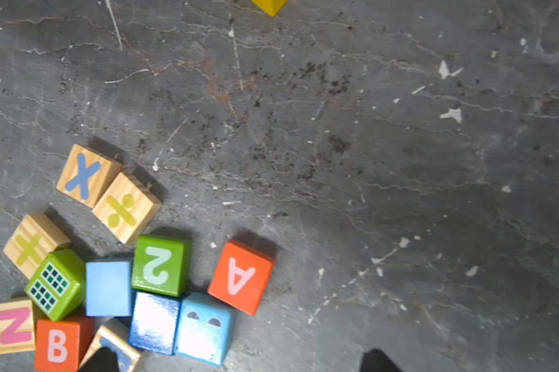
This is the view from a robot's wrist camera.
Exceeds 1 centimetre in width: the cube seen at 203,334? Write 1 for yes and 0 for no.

1

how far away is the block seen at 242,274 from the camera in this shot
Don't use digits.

Nineteen centimetres.

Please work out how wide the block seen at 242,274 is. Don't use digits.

Three centimetres.

